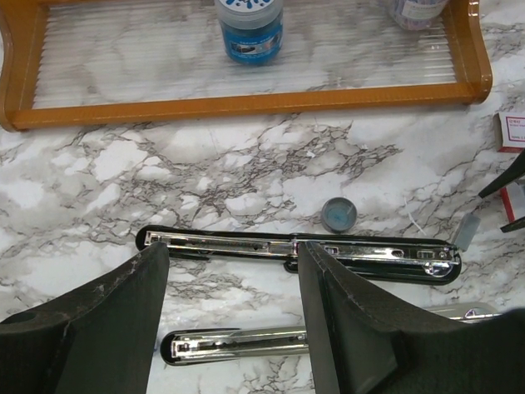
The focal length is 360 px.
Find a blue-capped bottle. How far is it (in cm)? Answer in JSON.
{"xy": [250, 17], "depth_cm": 32.2}
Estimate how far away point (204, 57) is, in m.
0.408
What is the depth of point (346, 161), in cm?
36.3
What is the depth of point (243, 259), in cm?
34.1
